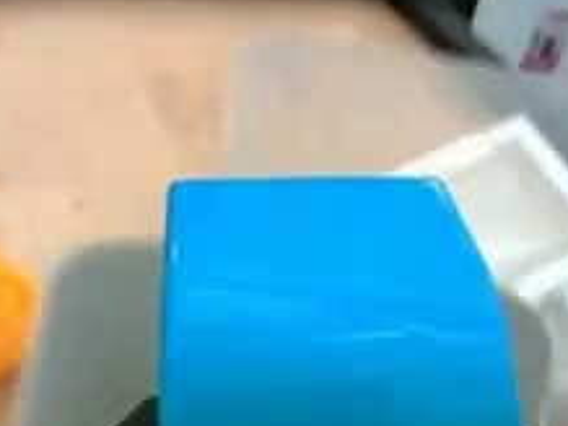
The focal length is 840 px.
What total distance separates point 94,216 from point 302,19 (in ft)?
0.858

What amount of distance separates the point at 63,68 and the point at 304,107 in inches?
6.03

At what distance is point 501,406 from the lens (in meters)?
0.076

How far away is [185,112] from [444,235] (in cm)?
36.4

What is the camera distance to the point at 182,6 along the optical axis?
546 millimetres

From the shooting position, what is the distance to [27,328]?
0.889 feet

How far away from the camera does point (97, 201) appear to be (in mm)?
367

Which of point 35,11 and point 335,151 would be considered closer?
point 335,151

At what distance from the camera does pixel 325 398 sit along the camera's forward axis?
74mm

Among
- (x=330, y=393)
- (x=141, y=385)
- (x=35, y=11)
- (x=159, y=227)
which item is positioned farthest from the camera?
(x=35, y=11)

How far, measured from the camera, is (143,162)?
398 mm

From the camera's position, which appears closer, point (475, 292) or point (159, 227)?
point (475, 292)

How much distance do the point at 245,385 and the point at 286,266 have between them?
0.015m

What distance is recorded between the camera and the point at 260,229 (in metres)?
0.089

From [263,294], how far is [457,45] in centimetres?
49.9

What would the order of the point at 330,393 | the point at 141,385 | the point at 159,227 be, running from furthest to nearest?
the point at 159,227 → the point at 141,385 → the point at 330,393

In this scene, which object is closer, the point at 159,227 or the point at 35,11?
the point at 159,227

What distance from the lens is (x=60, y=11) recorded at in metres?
0.508

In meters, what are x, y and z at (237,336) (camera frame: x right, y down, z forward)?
(-0.004, 0.011, 0.076)

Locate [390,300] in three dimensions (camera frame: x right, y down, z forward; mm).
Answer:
(10, 8, 81)

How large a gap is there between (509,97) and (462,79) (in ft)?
0.070

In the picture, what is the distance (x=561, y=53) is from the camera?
2.096m

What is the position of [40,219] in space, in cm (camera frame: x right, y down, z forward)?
(-10.3, 0.3, 34.9)
